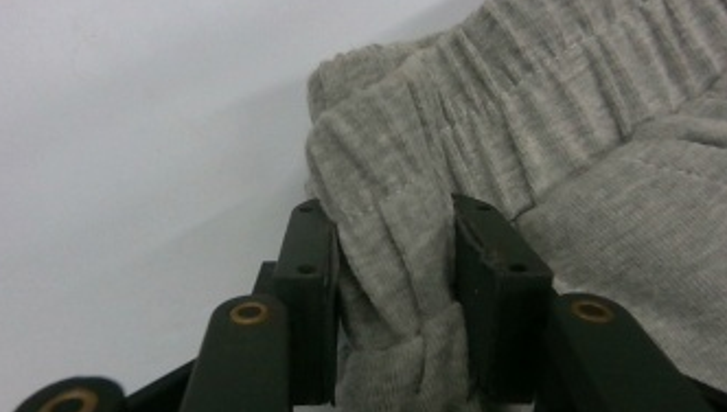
Checking: how far is the spot at pixel (106,101) from my camera right now?
About 139 millimeters

In terms of distance to the camera, which is greater: the spot at pixel (187,259) or the spot at pixel (476,393)?
The spot at pixel (187,259)

Of the spot at pixel (266,226) and the spot at pixel (439,255), which sits deeper in the scene?
The spot at pixel (266,226)

Estimate depth: the spot at pixel (44,264).
About 121 millimeters

What is the depth value of the spot at pixel (270,16)?
About 154 millimeters

Report the point-to-point distance between the spot at pixel (439,255) and the spot at pixel (476,393).
About 25 millimeters

